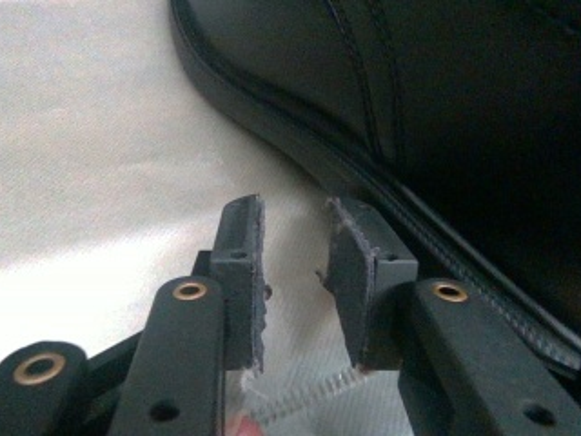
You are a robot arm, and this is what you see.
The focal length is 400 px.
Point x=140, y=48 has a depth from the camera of 165 mm.
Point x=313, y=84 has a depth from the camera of 100 mm.
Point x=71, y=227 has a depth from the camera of 115 mm.
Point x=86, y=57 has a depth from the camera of 156 mm.
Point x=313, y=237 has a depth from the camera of 115 mm.
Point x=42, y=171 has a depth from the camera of 123 mm.
